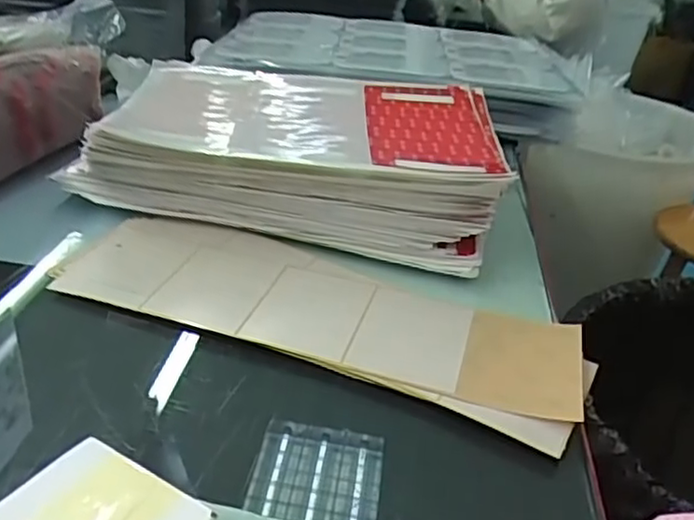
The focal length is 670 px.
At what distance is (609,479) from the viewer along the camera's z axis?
614 millimetres

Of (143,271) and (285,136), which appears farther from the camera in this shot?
(285,136)

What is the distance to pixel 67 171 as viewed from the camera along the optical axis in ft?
1.76

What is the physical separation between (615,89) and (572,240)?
17.58 inches

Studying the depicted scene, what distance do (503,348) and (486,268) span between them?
0.09m

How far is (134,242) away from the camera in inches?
19.38

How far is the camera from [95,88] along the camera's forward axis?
654 mm

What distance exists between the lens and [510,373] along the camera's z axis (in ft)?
1.34

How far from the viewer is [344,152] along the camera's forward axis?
50.0 centimetres

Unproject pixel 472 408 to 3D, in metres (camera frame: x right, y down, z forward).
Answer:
(0.068, 0.081, 0.371)

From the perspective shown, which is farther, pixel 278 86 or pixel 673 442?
pixel 673 442

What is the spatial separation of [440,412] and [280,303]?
0.427 ft

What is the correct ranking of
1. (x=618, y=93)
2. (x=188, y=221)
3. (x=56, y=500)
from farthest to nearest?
(x=618, y=93) → (x=188, y=221) → (x=56, y=500)

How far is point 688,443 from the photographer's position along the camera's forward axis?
98.8 centimetres

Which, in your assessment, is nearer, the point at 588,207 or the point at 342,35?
the point at 342,35

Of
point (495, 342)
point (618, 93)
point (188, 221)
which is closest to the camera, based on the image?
point (495, 342)

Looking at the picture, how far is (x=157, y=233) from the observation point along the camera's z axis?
0.51m

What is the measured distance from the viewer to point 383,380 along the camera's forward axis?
38.7 cm

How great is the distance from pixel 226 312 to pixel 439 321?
13.9 cm

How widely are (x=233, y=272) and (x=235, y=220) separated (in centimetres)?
5.9

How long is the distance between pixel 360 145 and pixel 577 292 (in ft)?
4.26

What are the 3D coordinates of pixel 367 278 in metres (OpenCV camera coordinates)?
(0.014, 0.013, 0.478)

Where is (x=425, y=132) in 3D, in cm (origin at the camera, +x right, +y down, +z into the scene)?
(6.5, -10.6, 56.3)
